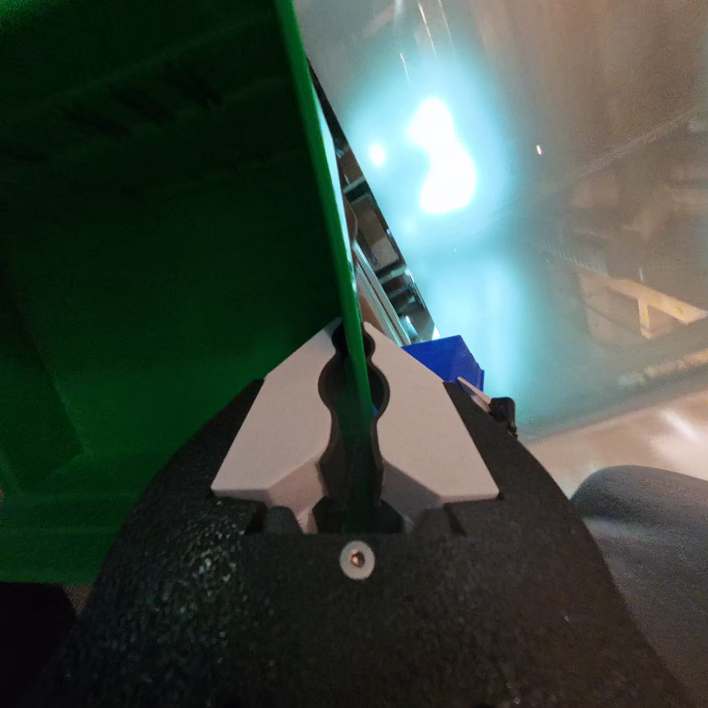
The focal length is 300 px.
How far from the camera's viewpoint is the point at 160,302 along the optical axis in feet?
0.684

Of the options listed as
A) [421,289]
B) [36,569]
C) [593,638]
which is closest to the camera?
[593,638]

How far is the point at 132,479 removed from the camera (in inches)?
8.41

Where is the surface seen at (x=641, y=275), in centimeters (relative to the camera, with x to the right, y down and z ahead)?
(108.8, -29.6, 112.3)

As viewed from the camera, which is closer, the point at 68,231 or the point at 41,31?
the point at 41,31

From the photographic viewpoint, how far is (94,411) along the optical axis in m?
0.233

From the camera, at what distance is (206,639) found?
4.1 cm

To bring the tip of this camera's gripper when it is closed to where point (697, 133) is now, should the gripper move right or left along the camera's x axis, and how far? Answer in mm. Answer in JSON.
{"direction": "right", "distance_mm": 1063}

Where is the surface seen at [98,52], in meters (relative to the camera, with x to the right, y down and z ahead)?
(-0.090, -0.106, 0.104)

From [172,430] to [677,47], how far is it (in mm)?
1732

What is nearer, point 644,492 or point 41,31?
point 41,31

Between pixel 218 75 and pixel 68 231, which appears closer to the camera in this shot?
pixel 218 75

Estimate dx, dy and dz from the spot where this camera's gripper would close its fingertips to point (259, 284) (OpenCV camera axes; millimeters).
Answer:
(-62, -30, 42)

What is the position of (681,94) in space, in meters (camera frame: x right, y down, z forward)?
(1.028, -0.816, 0.933)

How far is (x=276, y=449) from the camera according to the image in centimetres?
7.3

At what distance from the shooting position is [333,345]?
11.2 cm

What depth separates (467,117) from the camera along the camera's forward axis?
3.514 metres

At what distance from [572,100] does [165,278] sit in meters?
3.754

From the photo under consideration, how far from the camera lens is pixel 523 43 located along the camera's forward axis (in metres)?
2.861

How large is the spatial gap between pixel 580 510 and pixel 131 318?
0.474 metres

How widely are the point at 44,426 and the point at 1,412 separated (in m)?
0.027

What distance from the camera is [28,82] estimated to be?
0.368ft

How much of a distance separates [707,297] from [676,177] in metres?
0.486

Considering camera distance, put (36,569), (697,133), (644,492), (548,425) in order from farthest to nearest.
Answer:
(548,425)
(697,133)
(644,492)
(36,569)

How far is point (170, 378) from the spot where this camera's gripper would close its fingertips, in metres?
0.156

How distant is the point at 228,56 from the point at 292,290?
0.106 m

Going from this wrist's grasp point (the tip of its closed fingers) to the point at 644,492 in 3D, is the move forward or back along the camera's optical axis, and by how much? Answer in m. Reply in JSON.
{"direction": "forward", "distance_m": 0.154}
